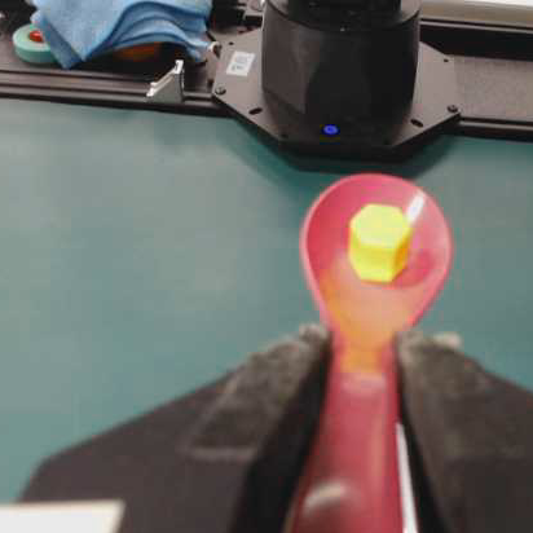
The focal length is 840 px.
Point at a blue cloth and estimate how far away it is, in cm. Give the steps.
Pixel: (117, 23)
Edges: (43, 34), (206, 34)
Apparent size = 206 − 43 = 163 px
Physical size ≈ 13.7 cm
Distance = focal length × physical size / apparent size = 840 × 13.7 / 163 = 70.6 cm
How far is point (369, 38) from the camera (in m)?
0.626
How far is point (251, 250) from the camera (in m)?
0.581
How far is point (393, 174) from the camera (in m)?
0.660
